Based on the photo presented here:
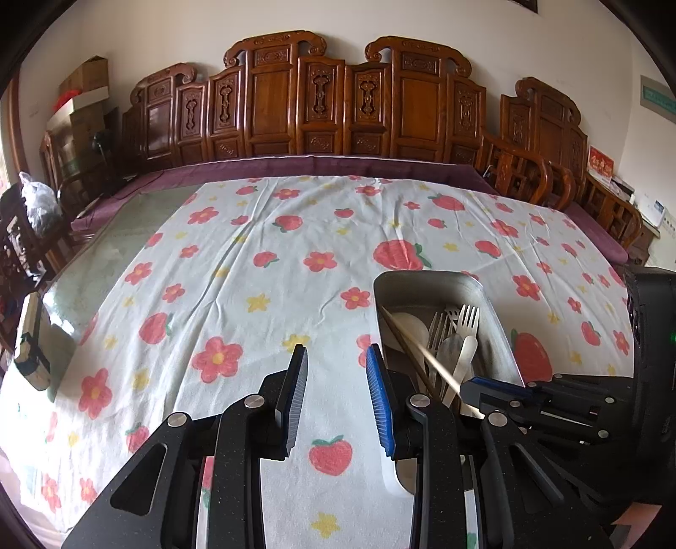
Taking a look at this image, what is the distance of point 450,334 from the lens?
0.791 ft

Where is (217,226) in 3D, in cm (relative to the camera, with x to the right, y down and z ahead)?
(-21.3, -10.7, 41.7)

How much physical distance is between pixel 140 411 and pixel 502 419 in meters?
0.291

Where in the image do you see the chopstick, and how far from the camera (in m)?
(440, 367), 0.201 m

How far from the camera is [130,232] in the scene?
426mm

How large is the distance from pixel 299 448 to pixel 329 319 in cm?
13.9

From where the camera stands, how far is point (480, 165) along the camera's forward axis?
100.3cm

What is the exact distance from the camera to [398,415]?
0.076 m

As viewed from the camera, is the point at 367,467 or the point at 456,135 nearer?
the point at 367,467

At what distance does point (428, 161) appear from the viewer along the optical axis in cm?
107.1

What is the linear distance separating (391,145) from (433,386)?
113.2 cm

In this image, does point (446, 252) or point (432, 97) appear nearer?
point (446, 252)

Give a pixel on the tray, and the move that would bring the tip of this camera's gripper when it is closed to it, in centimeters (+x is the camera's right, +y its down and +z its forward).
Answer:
(494,322), offset (14.9, -0.1, 8.3)

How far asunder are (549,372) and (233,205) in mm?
587

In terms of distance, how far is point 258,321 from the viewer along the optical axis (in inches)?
10.81

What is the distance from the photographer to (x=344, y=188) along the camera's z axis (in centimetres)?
52.5

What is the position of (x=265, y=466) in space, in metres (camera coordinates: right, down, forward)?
(-0.058, 0.144, 0.167)

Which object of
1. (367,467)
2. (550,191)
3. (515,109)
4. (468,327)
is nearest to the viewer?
(367,467)

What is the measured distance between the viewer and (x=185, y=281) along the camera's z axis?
0.316 m
